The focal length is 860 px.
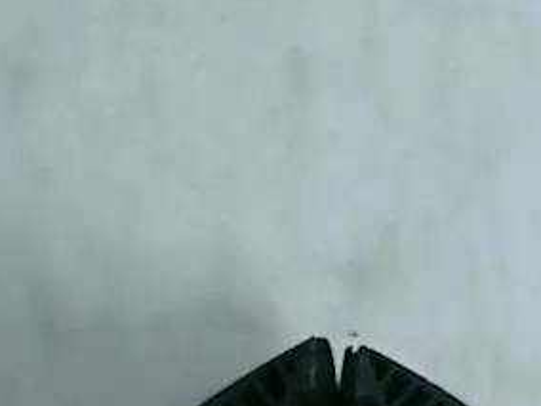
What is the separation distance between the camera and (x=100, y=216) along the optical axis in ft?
0.518

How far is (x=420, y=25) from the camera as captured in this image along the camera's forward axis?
6.81 inches

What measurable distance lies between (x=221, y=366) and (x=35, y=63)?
6.2 centimetres

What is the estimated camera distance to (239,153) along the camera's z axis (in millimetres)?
163

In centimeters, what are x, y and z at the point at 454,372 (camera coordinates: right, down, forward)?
(3.6, 3.4, 16.7)

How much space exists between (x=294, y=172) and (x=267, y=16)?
0.097ft

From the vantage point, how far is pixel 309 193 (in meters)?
0.164

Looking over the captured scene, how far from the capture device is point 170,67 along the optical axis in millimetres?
162

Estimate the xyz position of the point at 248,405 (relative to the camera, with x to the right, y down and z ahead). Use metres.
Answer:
(-0.003, 0.028, 0.119)

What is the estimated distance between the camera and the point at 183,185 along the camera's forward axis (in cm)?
16.1

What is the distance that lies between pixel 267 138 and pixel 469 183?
0.138 feet

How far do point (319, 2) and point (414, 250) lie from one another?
51mm

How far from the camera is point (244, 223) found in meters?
0.162

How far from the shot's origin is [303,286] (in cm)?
16.3

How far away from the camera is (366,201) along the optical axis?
0.551 feet

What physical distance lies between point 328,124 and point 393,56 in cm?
2.0

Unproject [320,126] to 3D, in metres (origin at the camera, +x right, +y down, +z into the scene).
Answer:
(0.010, -0.015, 0.166)
